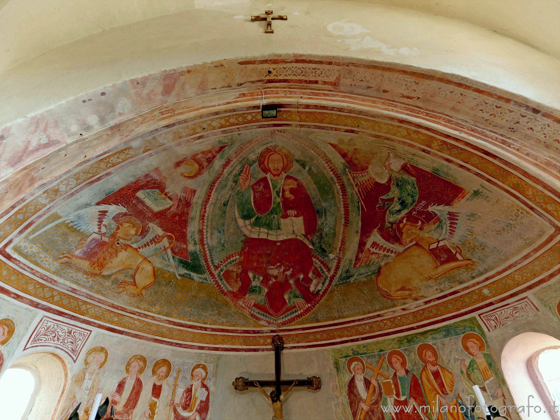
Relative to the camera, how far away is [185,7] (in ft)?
17.1

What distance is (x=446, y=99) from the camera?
4.68 m

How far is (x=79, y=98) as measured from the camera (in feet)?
13.5

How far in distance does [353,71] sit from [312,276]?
360 centimetres

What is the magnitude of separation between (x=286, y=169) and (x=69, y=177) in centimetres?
312

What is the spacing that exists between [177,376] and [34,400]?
6.13 feet

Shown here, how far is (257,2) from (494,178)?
145 inches

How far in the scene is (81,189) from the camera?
208 inches

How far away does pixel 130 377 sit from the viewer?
19.7ft

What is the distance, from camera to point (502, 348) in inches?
215

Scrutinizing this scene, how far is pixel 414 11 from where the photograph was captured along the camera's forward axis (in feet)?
17.6

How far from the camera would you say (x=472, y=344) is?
224 inches

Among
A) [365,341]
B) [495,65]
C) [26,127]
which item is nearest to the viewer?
[26,127]

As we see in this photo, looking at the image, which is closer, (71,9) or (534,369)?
(71,9)

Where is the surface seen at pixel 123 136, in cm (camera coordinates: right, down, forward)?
(-175, -82, 462)

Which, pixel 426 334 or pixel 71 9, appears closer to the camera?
pixel 71 9

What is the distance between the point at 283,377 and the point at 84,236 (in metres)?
3.68

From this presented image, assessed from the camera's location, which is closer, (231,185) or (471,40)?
(471,40)

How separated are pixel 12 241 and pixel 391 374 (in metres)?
5.45

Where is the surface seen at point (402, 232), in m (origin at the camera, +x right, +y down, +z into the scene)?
(1.88, 0.34, 6.36)

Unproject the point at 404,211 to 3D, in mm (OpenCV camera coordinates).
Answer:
(1857, 28, 6203)

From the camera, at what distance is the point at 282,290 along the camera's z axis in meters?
7.14

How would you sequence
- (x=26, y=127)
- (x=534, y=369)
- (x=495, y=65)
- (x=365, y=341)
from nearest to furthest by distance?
(x=26, y=127) < (x=495, y=65) < (x=534, y=369) < (x=365, y=341)
